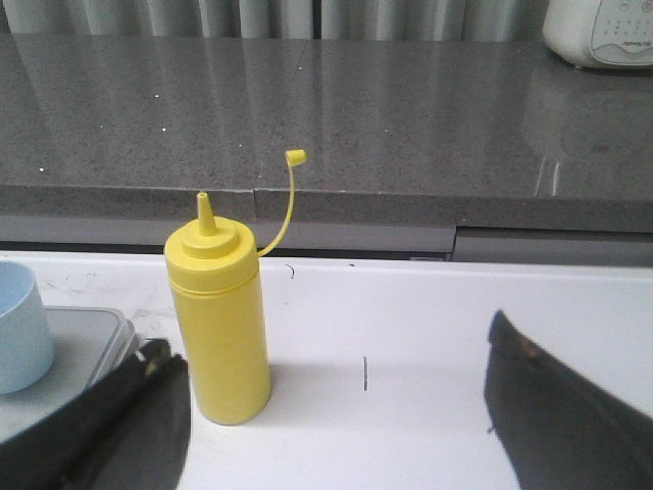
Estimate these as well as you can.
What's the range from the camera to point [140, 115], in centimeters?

70.2 centimeters

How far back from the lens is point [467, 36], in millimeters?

1042 millimeters

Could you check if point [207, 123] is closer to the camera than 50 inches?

Yep

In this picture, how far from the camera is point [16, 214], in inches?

22.4 inches

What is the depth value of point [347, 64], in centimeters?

89.8 centimeters

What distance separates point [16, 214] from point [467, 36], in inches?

34.8 inches

